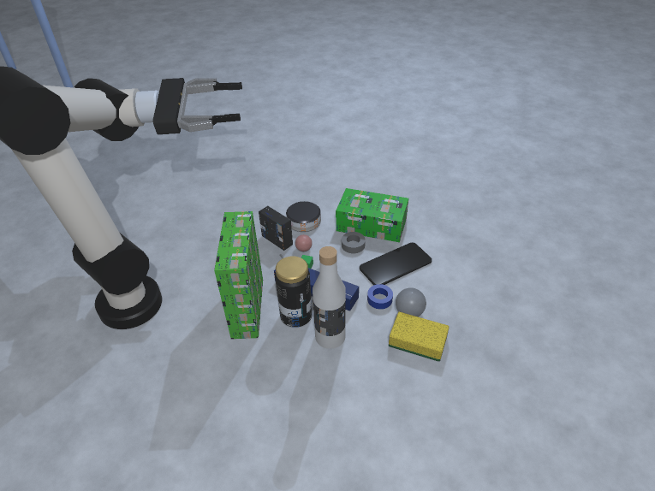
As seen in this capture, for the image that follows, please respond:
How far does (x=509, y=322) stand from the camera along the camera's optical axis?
1041 mm

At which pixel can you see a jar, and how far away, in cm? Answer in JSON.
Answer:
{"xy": [294, 291], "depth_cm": 96.3}

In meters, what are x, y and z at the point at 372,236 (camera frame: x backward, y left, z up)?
(-1.234, -0.109, 0.022)

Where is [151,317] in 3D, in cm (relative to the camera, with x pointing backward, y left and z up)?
(-106.3, 36.3, -14.9)

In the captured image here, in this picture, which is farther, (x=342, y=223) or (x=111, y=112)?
(x=342, y=223)

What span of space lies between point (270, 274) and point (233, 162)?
0.471 meters

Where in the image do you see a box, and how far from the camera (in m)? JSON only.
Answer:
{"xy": [372, 215], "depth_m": 1.197}

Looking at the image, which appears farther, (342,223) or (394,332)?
(342,223)

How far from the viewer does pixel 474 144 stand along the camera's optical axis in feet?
5.027

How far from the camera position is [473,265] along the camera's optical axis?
1.162m

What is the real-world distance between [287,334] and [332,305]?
6.34 inches

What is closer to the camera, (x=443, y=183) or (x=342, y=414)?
(x=342, y=414)

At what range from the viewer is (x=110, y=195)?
4.539 ft

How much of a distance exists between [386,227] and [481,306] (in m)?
0.281

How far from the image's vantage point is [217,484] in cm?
81.5

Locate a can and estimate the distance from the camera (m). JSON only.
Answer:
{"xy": [304, 215], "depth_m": 1.248}

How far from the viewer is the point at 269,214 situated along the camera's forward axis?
1188mm

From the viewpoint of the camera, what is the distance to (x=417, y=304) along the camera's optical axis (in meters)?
1.014

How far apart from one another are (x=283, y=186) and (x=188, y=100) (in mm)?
622

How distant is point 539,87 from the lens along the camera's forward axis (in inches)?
70.39
